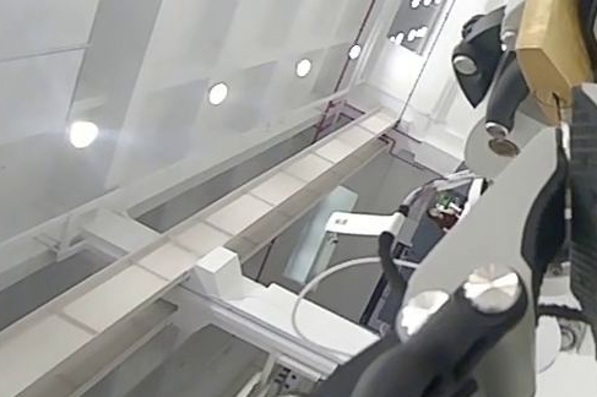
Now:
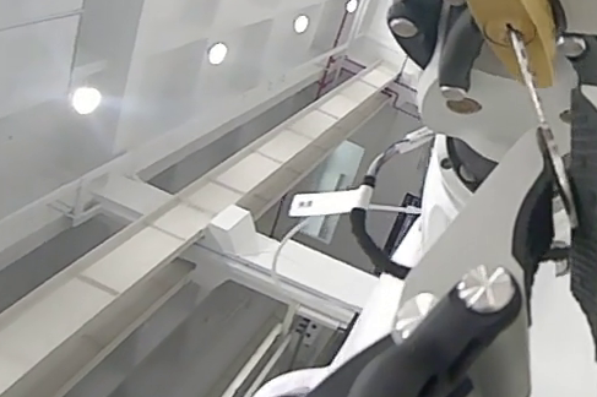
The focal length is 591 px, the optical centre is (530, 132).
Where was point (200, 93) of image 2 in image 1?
[197, 132]
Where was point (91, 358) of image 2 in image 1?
out of view
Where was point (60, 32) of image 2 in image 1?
[63, 65]
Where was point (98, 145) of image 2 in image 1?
[92, 178]
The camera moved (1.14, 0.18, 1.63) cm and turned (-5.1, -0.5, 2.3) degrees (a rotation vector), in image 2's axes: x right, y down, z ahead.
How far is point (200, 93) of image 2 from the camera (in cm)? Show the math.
In image 1: (197, 132)
Lens distortion: too large to triangulate
Depth ≈ 507.7 cm
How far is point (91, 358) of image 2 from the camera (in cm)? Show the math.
In image 1: out of view, so can't triangulate
Depth ≈ 368.0 cm
